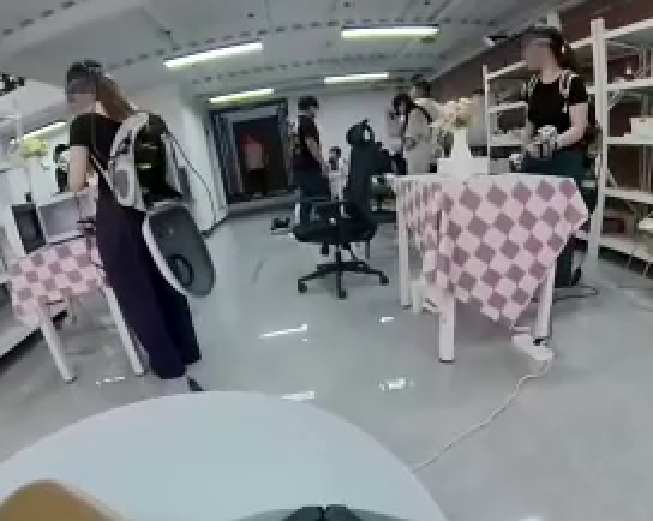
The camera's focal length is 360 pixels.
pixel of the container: (x=49, y=519)
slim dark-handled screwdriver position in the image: can't see any slim dark-handled screwdriver
